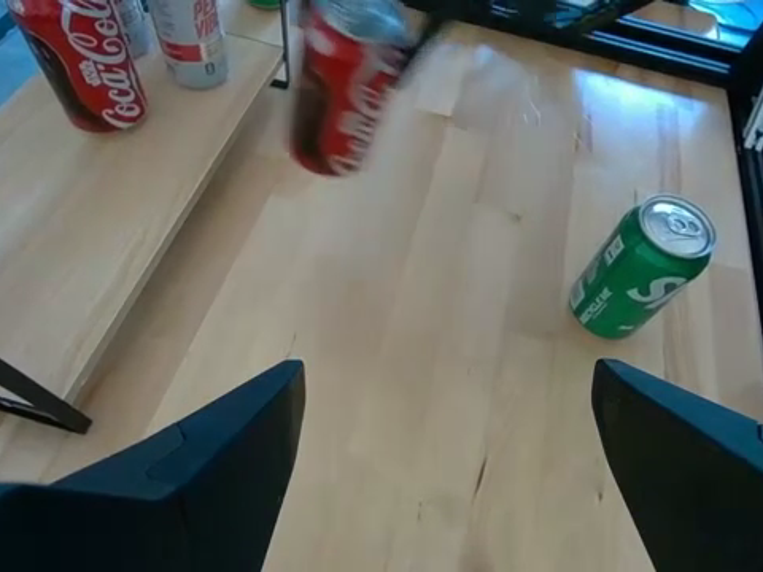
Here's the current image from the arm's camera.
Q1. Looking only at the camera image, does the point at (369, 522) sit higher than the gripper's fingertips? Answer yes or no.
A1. No

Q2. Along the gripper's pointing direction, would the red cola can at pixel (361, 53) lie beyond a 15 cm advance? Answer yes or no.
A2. Yes

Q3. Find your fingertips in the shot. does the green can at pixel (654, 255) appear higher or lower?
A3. Higher

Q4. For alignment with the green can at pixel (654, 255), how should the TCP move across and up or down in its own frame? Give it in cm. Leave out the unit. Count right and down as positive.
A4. [+16, +4]

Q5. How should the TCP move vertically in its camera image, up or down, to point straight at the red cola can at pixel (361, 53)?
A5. up

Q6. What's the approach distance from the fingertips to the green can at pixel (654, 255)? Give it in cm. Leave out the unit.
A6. 24

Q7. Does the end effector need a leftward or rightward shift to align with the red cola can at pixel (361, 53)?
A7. left

